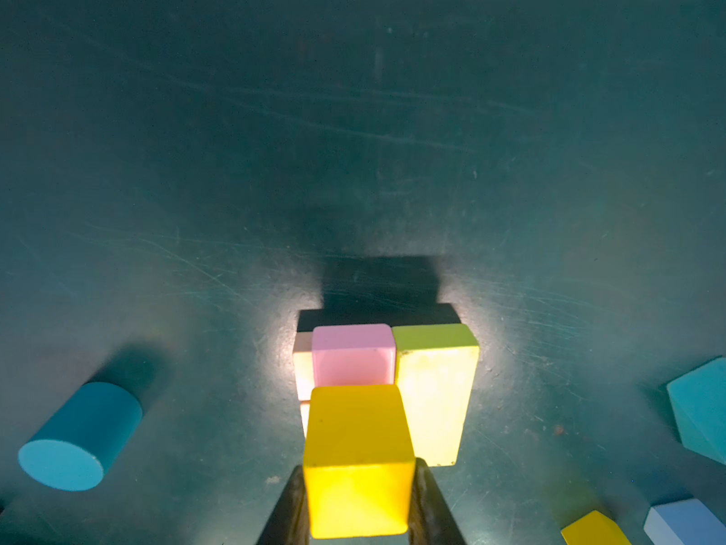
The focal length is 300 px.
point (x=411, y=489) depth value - 8.0 cm
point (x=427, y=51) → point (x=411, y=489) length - 12.1 cm
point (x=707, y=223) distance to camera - 13.0 cm
